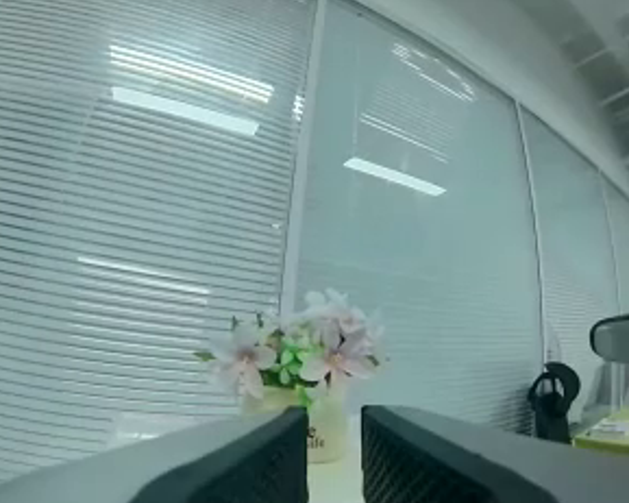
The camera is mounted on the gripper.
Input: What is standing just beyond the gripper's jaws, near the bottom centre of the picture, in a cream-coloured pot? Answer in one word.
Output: Flowers
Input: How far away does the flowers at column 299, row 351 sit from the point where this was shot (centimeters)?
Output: 29.0 cm
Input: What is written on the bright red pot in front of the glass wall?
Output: The pot is cream, not red
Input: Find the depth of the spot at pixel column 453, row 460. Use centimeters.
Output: 6.2 cm
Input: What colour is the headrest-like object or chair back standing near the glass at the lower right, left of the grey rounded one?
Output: Black
